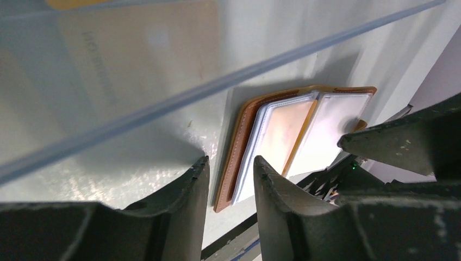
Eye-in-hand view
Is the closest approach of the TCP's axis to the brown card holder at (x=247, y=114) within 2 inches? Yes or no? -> yes
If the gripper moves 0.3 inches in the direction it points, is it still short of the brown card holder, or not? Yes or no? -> yes
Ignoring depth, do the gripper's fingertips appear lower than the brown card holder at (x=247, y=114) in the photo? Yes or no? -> yes
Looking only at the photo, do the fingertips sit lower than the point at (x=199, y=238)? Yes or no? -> no
